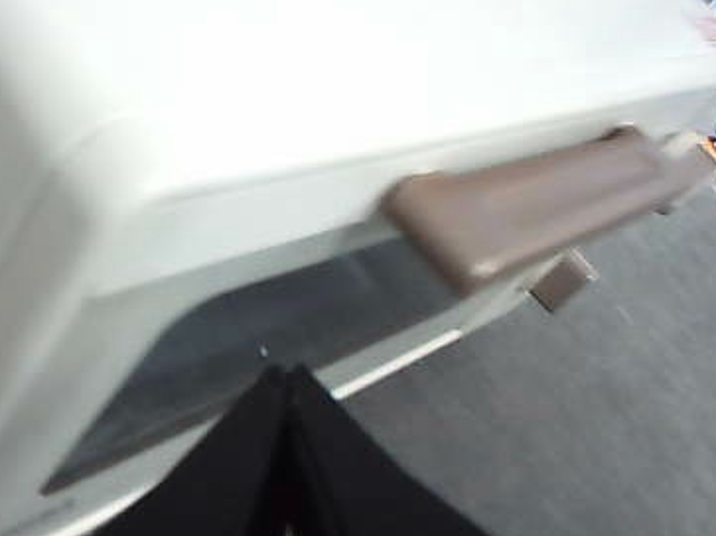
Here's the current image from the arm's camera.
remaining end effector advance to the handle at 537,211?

9.6 cm

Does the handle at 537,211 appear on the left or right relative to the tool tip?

right

